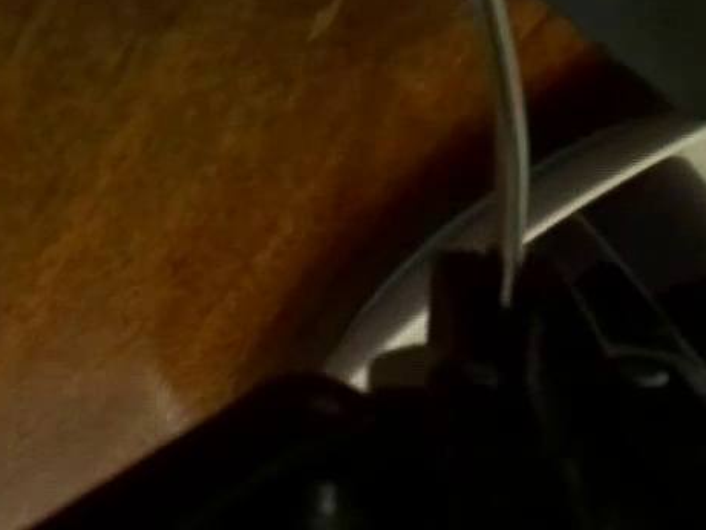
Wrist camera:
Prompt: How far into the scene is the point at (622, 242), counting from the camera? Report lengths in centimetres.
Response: 27.3

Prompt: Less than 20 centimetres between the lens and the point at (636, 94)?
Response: No.

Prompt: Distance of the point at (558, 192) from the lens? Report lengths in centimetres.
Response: 23.3

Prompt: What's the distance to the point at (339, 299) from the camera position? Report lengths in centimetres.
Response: 27.8

